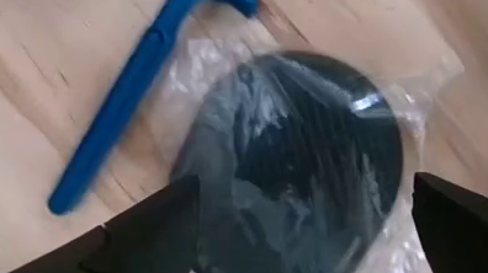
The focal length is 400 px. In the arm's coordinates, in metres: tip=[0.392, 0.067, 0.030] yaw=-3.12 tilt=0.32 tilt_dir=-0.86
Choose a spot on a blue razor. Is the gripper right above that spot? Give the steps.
Blue razor: at (147, 69)
Where the gripper would land: (325, 162)
Offset right in the image ≈ -0.065 m
Offset up in the image ≈ 0.032 m
Image right, in the arm's axes = (cos(yaw), sin(yaw)) = (cos(-3.12), sin(-3.12)) = (-1.000, -0.022)
Image up, in the arm's axes = (-sin(yaw), cos(yaw)) = (0.022, -1.000)
Move = offset right · image right + offset up · image up = -0.065 · (-1.000, -0.022) + 0.032 · (0.022, -1.000) = (0.066, -0.031) m
Goal = tip + move = (0.392, 0.067) + (0.066, -0.031) = (0.458, 0.036) m
Distance to move = √(0.066² + (-0.031)²) = 0.073 m
Lined up (within 0.02 m)? 0.073 ≥ 0.02, so no
